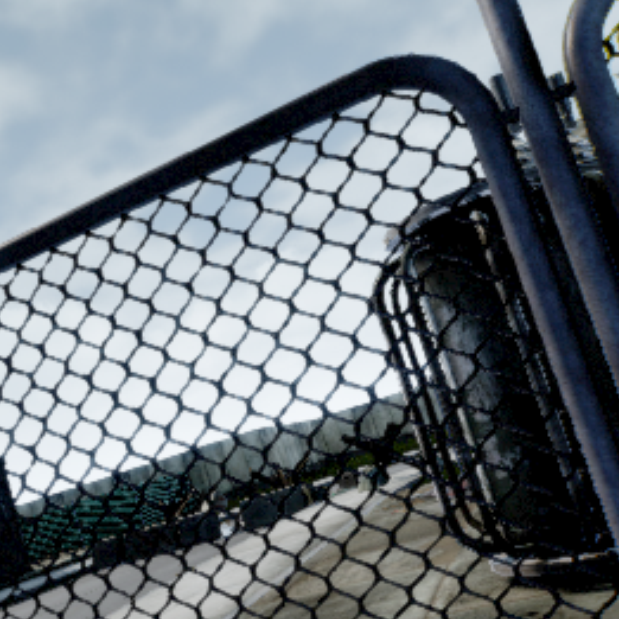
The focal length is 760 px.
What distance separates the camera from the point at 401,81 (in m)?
1.66

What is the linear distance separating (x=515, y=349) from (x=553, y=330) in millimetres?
4447

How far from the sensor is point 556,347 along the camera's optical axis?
1.52m

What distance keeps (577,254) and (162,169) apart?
2.95 ft

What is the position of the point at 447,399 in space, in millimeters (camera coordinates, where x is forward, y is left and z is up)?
(5749, -972, -700)

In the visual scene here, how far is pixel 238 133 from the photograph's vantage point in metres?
1.73

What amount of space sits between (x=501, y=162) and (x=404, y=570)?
6.87 meters

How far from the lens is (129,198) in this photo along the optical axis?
70.3 inches

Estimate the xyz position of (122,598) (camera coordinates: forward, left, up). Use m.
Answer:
(13.43, 3.56, -5.48)

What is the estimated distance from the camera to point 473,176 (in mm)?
1616

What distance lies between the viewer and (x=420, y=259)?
6296 mm

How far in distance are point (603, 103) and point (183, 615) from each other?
839 centimetres

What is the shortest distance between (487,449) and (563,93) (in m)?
4.76

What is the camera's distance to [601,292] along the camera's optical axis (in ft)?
4.92

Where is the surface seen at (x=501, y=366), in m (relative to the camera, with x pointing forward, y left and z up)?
(5.86, -1.37, -0.46)

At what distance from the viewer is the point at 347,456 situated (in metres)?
52.1

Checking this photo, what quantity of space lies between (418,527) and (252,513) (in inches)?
424

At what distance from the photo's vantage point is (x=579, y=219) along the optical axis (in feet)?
4.98
